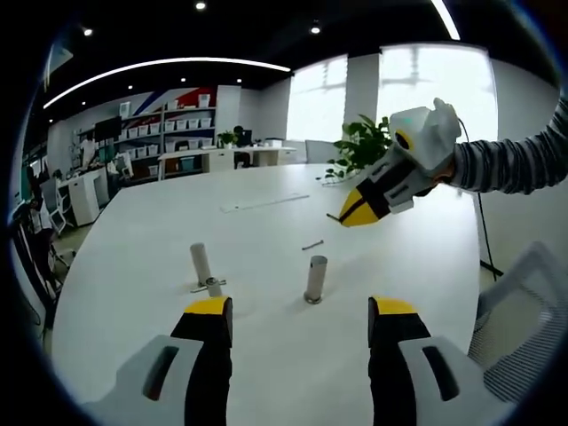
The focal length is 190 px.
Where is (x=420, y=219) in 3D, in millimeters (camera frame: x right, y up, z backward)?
(416, -8, -531)

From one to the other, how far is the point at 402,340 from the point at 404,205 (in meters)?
0.174

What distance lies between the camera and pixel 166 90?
3.338 meters

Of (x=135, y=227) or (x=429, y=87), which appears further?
(x=429, y=87)

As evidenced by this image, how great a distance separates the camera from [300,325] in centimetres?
19.4

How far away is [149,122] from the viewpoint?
3289 mm

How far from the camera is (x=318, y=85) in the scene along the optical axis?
128.77 inches

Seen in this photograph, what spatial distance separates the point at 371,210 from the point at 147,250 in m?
0.396

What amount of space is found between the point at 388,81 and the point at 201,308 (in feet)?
10.542

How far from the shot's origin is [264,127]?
16.804 ft

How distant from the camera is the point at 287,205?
1.816ft

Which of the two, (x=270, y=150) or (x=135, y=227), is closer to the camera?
(x=135, y=227)

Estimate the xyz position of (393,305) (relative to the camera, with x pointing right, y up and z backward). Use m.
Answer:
(0.055, -0.050, -0.087)

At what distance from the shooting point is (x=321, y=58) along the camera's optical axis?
294.7cm

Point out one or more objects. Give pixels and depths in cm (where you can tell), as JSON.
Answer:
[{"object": "chair", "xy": [532, 303]}, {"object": "pins", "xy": [316, 279], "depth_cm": 21.3}]

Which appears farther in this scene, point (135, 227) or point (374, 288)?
point (135, 227)

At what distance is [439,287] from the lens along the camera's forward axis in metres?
0.239

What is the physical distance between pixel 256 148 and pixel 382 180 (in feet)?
10.642
